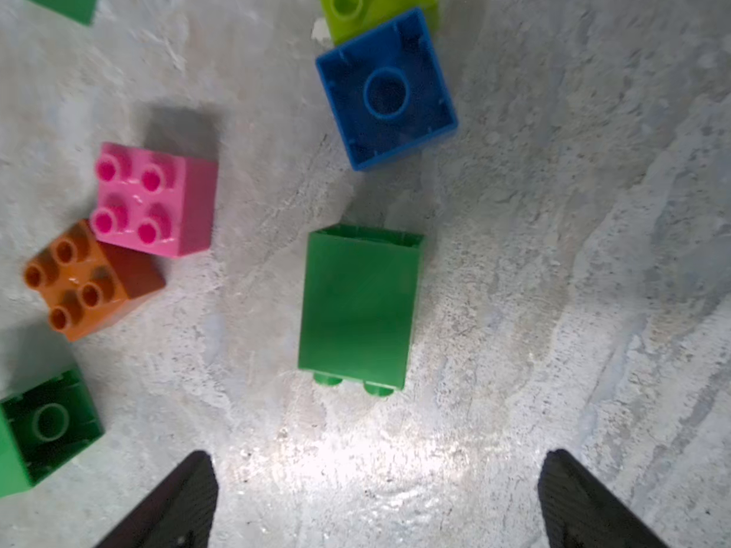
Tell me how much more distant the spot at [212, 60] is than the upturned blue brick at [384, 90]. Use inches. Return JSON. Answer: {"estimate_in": 1.1}
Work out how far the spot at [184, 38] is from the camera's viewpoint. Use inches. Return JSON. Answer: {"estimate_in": 5.7}
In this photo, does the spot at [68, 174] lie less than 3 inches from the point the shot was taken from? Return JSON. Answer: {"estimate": false}
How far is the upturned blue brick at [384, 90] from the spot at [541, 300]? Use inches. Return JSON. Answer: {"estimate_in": 3.3}
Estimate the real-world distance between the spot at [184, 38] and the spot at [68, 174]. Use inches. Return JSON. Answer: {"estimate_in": 2.8}
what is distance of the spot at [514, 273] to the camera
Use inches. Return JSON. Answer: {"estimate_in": 5.4}
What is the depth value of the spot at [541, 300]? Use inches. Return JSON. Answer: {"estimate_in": 5.4}
